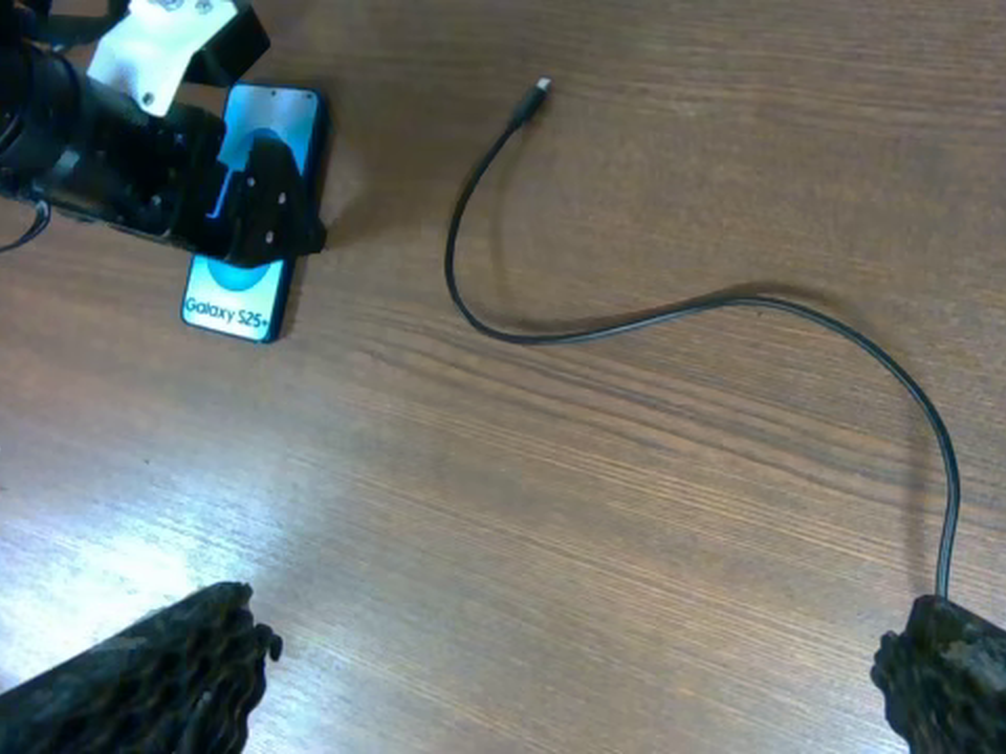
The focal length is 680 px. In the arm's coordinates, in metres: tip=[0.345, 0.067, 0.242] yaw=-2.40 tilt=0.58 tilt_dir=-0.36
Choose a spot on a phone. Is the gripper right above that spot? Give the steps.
Phone: pixel (237, 296)
Where the gripper would land: (730, 485)
Gap right in the image: about -0.299 m
Gap up in the image: about 0.109 m
Image right, in the arm's axes = (cos(yaw), sin(yaw)) = (cos(-2.40), sin(-2.40)) = (-0.737, -0.675)
Image up, in the arm's axes = (-sin(yaw), cos(yaw)) = (0.675, -0.737)
Move = gap right * image right + gap up * image up = -0.299 * (-0.737, -0.675) + 0.109 * (0.675, -0.737) = (0.294, 0.121) m
Target = tip + move = (0.345, 0.067) + (0.294, 0.121) = (0.639, 0.188) m
Distance to move = sqrt(0.294^2 + 0.121^2) = 0.318 m
Lined up (within 0.02 m)? 0.318 >= 0.02, so no
